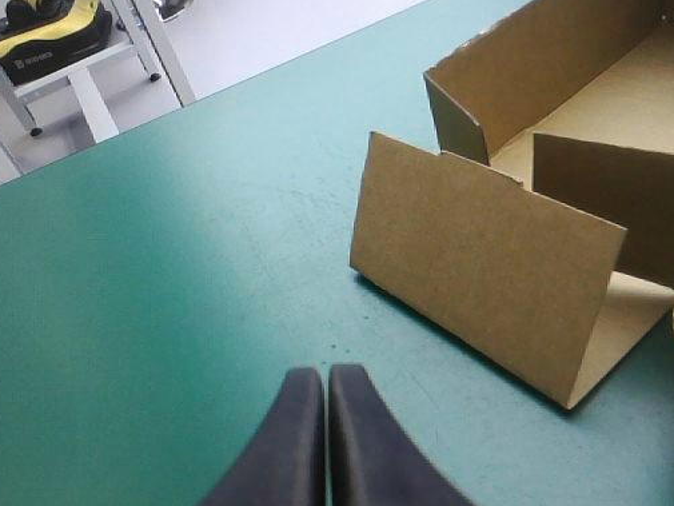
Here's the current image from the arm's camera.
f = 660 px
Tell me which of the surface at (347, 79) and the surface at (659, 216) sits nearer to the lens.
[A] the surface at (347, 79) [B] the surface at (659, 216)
B

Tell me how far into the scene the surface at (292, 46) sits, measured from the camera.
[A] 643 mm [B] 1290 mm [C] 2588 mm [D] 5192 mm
C

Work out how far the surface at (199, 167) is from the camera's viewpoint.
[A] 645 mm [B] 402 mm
A

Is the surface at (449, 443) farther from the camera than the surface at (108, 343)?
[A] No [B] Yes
A

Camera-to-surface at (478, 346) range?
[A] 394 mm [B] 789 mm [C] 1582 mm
A

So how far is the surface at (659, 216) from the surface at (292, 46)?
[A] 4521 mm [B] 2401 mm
B

